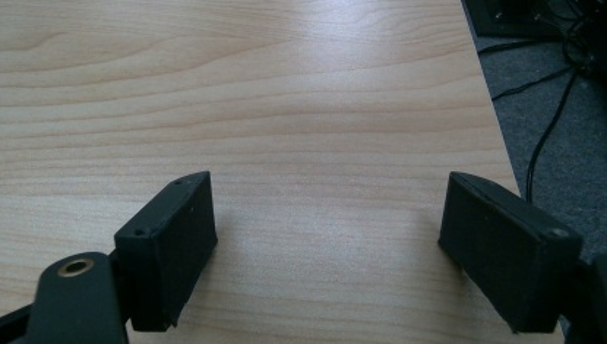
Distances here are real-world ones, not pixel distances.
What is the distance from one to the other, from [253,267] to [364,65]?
0.099m

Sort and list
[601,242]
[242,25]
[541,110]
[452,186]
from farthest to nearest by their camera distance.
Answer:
[541,110] > [601,242] > [242,25] > [452,186]

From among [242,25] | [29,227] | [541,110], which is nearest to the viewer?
[29,227]

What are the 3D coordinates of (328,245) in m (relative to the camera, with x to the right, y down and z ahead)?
(0.008, 0.024, 0.104)

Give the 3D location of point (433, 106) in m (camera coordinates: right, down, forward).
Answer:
(0.054, -0.027, 0.132)

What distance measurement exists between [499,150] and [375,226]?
6.0cm

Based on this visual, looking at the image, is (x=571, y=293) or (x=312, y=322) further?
(x=312, y=322)

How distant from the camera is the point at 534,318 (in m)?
0.064

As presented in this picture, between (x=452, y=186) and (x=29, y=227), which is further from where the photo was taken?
(x=29, y=227)

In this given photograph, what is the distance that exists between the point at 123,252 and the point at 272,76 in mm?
99

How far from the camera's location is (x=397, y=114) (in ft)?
0.426

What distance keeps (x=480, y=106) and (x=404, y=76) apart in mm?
34

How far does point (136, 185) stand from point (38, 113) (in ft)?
0.192

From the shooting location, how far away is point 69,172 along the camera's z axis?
11.6 cm

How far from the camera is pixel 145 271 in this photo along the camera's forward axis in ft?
0.207

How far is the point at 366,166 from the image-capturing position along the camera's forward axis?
4.65 inches

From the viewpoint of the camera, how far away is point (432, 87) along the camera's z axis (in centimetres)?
13.7

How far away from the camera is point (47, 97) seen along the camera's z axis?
0.133 m

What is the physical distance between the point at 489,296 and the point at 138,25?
18.0 cm

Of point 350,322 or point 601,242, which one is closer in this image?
point 350,322

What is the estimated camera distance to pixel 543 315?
0.209ft

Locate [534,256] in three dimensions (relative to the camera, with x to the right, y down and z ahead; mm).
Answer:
(45, 16, 61)

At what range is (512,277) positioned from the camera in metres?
0.066
